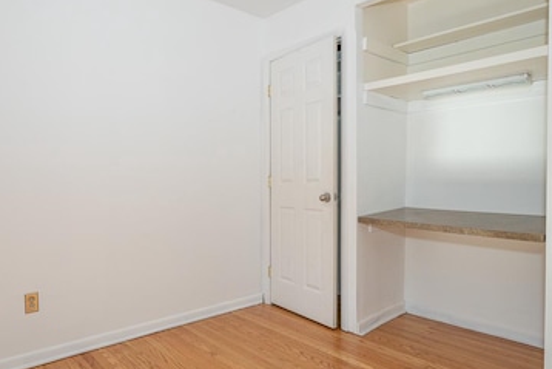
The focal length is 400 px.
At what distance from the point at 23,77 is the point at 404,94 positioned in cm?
268

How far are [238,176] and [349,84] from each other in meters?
1.16

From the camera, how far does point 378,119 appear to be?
3.11 meters

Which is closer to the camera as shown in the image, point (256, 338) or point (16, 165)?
point (16, 165)

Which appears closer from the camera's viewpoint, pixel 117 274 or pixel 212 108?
pixel 117 274

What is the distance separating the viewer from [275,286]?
3.50 meters

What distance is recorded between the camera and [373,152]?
3060 mm

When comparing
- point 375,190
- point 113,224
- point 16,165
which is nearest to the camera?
point 16,165

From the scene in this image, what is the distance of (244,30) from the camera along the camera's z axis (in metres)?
3.45

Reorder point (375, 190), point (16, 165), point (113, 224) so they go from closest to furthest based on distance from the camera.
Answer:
point (16, 165), point (113, 224), point (375, 190)

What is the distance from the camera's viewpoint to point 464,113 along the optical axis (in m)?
3.13

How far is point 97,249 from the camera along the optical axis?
8.31 feet

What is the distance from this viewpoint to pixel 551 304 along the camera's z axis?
2.14m

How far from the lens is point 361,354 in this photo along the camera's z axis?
8.58 feet

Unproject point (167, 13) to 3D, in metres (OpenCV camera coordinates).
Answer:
(-0.82, -1.27, 2.91)

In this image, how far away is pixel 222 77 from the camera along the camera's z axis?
3278 millimetres

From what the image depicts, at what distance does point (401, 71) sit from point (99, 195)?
8.23ft

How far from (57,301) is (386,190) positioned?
2460mm

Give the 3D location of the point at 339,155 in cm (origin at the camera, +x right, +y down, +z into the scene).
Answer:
(45, -22, 307)

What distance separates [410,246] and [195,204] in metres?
1.80

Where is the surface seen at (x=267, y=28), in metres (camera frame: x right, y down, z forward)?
(-0.10, -1.37, 3.57)

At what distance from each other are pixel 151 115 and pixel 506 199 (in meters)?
2.55

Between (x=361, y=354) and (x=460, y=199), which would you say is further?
(x=460, y=199)
